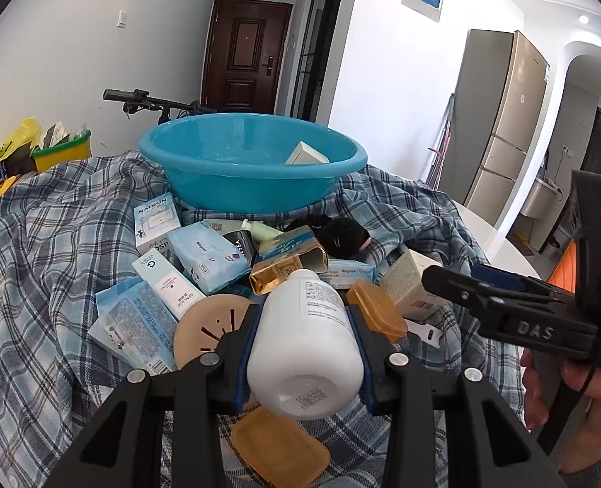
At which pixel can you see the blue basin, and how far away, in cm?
(254,173), 23.1 cm

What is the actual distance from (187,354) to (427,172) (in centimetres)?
217.9

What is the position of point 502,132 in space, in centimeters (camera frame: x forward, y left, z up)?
(114.9, -131.4, 73.3)

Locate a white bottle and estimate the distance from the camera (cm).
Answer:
[308,339], 7.4 cm

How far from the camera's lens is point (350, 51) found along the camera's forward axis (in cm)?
122.1

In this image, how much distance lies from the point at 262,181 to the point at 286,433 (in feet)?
0.748

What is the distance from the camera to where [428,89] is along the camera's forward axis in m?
1.418

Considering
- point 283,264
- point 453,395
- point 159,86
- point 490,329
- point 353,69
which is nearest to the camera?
point 453,395

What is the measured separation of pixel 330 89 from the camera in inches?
57.42

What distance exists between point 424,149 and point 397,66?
70.8 centimetres

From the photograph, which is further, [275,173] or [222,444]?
[275,173]

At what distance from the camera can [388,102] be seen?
4.826 ft

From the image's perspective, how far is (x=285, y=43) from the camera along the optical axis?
304.1 cm

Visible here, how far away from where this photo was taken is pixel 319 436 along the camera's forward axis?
0.138 meters

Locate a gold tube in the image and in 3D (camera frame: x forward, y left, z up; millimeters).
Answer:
[279,272], at (176, 14, -20)

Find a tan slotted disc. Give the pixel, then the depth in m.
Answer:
(209, 330), 0.149 m

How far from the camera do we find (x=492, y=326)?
91mm

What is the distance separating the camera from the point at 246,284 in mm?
220

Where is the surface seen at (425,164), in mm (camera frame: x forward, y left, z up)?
(1830, -1012, 648)

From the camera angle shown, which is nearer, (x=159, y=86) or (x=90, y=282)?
(x=90, y=282)

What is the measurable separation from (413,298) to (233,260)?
0.159 metres
